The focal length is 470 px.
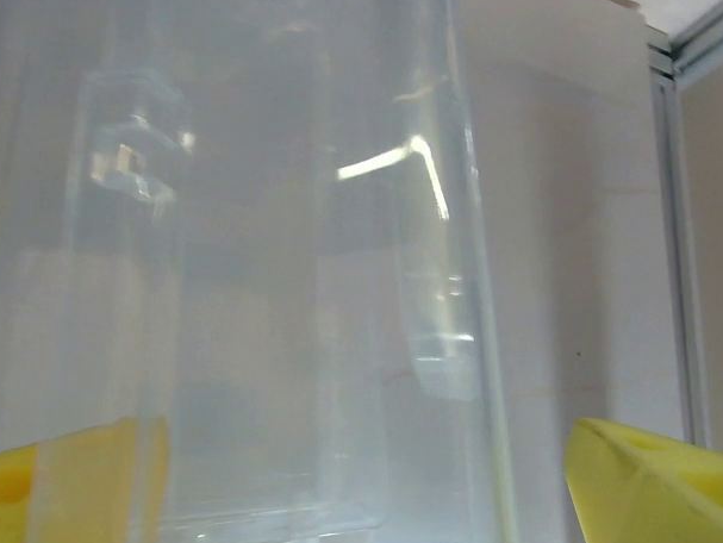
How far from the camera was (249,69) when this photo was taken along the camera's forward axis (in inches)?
12.28

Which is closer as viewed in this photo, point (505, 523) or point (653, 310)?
point (505, 523)

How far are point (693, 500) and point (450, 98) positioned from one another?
0.340 meters

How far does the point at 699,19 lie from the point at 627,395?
0.409m

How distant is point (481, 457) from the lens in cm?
28.9

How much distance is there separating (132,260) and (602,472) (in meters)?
0.246

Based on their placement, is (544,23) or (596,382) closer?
(596,382)

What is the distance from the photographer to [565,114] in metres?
0.394

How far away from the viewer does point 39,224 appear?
0.247 m

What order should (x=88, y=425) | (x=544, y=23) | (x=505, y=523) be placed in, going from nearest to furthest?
(x=88, y=425) → (x=505, y=523) → (x=544, y=23)

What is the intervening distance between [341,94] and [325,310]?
0.507ft

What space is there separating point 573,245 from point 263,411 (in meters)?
0.259

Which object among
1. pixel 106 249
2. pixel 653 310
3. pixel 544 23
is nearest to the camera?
pixel 106 249

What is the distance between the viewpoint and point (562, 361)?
0.328 m

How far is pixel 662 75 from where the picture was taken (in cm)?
48.5

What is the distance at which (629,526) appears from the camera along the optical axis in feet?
0.240

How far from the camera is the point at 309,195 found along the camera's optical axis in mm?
300

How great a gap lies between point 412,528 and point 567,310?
0.609ft

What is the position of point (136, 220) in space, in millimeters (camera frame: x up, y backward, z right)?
(29, -262, -127)

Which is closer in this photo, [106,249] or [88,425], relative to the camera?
[88,425]

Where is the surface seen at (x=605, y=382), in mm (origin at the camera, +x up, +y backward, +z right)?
(-80, -335, 176)

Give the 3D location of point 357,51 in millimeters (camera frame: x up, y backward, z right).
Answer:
(162, -345, -3)

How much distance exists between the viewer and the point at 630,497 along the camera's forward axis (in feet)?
0.239
